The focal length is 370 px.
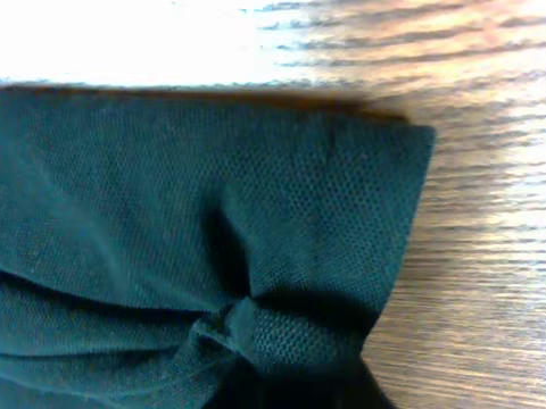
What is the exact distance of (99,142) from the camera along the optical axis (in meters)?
0.085

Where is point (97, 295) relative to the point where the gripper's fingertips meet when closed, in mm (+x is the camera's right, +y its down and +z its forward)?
(-56, -9, 12)

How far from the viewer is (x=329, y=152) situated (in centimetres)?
6.4

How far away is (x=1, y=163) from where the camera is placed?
0.100 m

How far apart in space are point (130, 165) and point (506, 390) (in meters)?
0.101

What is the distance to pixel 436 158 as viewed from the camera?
0.064m

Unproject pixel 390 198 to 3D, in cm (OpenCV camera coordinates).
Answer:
(2.1, -0.1, 6.3)

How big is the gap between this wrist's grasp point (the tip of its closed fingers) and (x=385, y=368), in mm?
23

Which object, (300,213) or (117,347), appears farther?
(117,347)

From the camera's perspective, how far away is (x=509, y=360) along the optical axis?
78 millimetres

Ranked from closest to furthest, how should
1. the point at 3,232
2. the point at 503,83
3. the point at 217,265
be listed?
1. the point at 503,83
2. the point at 217,265
3. the point at 3,232

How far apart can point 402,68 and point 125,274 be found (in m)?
0.080

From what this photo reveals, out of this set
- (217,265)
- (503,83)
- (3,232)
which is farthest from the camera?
(3,232)

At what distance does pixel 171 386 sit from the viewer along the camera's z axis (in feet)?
0.364

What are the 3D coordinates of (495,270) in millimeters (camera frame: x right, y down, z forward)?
(44, 13, 70)

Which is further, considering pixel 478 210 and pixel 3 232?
pixel 3 232

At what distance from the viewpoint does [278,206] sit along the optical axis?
70 mm

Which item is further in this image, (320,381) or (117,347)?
(117,347)

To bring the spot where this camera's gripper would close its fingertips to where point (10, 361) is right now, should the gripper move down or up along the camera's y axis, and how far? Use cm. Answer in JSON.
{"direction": "down", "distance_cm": 1.9}

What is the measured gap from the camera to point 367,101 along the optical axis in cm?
6.4

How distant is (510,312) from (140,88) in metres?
0.092

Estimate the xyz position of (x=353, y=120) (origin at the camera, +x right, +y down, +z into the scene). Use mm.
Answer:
(14, -15, 64)

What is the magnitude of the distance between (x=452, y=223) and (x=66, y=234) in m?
0.093

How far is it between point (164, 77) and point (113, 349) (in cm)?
8.0

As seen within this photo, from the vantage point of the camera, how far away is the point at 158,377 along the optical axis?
0.108 meters

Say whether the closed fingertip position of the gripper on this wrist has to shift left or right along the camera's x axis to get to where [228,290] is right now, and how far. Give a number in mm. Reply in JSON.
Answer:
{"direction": "left", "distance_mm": 18}
